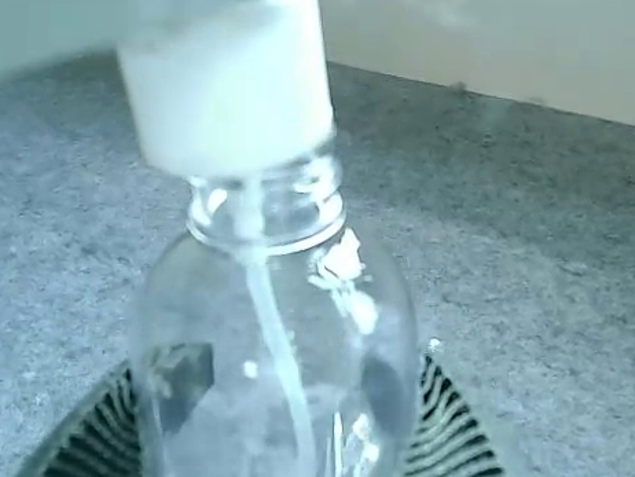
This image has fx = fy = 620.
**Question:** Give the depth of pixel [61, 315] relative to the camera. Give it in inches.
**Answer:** I'd estimate 13.5 in.

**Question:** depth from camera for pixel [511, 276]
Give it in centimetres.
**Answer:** That's 33.7 cm.

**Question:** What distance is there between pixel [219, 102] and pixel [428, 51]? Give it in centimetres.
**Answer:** Around 48.6 cm, point to point.

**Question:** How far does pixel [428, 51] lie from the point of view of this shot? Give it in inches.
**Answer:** Its depth is about 20.4 in.

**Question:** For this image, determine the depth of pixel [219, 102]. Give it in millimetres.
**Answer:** The camera is 66 mm from pixel [219, 102].

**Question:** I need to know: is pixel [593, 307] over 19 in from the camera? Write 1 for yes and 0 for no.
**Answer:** 0

